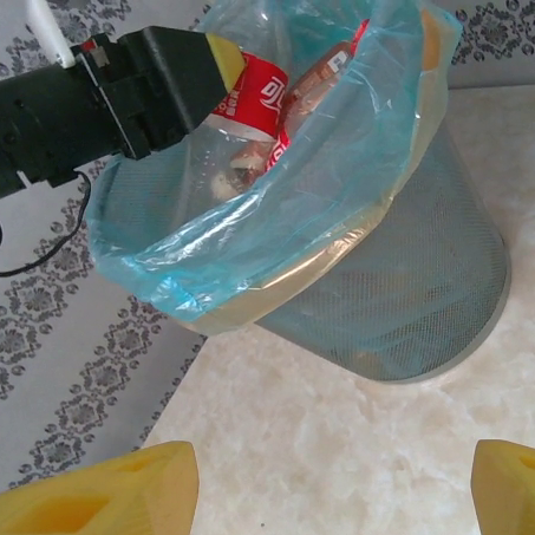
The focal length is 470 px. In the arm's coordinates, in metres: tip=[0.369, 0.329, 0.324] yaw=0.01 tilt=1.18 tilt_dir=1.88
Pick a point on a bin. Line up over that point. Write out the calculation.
Bin: at (426, 284)
Where the gripper would land: right of the picture
Offset right in the picture ≈ -0.049 m
Offset up in the picture ≈ 0.186 m
Picture right, in the arm's axes = (cos(yaw), sin(yaw)) = (cos(0.01), sin(0.01)) = (1.000, 0.010)
Picture up, in the arm's axes = (-sin(yaw), cos(yaw)) = (-0.010, 1.000)
Move = offset right * picture right + offset up * picture up = -0.049 * (1.000, 0.010) + 0.186 * (-0.010, 1.000) = (-0.051, 0.186) m
Goal = tip + move = (0.369, 0.329) + (-0.051, 0.186) = (0.318, 0.515) m
Distance to move = sqrt((-0.051)^2 + 0.186^2) = 0.193 m
Lined up already (within 0.02 m)? 0.193 >= 0.02, so no
